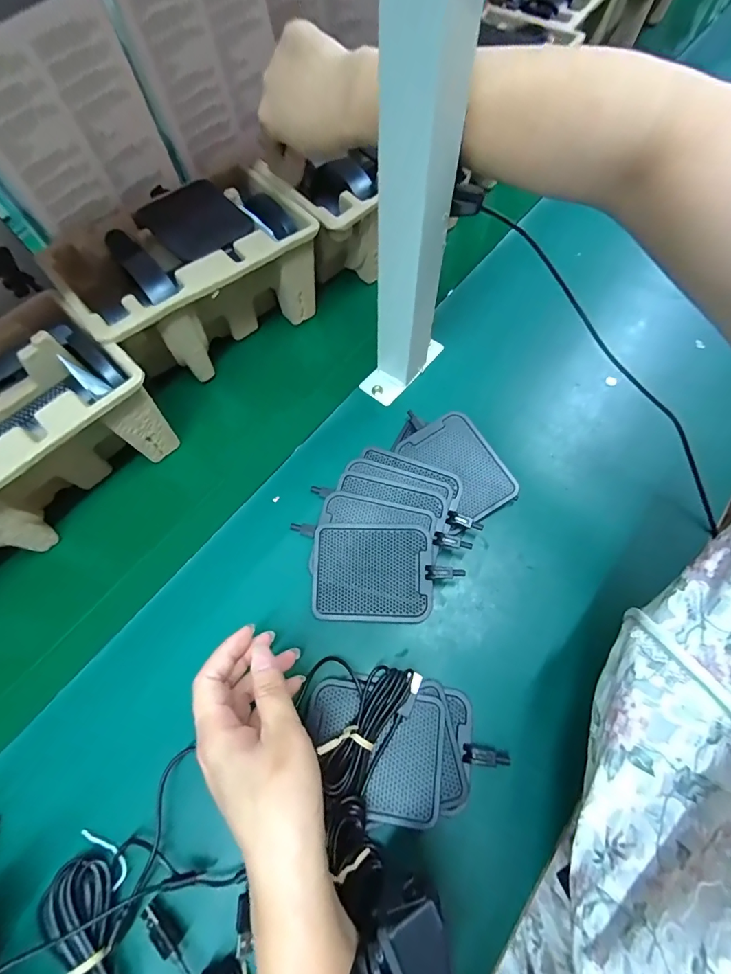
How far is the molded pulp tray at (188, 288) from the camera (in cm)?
42.6
